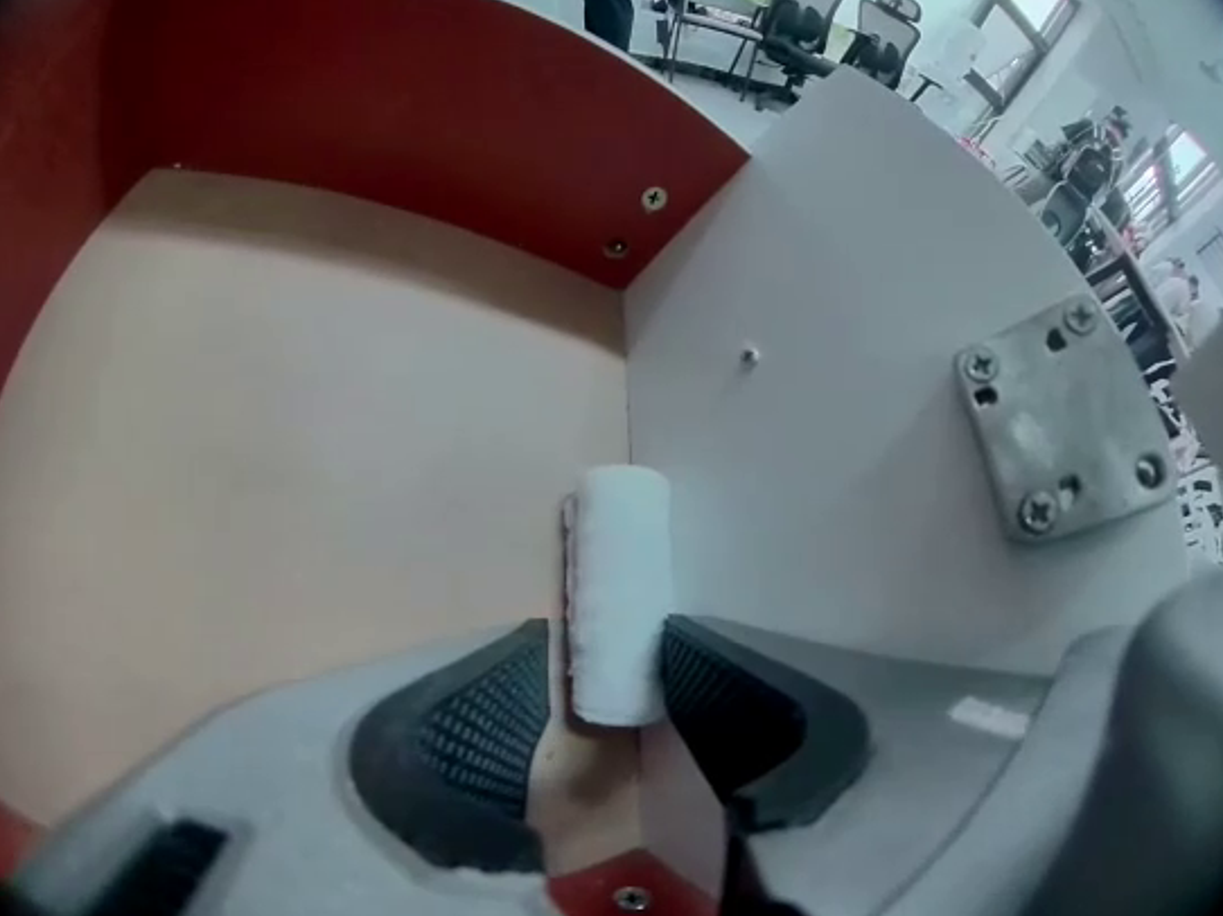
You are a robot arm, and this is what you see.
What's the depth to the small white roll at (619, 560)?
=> About 10.2 centimeters
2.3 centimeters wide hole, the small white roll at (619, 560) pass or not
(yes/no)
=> No
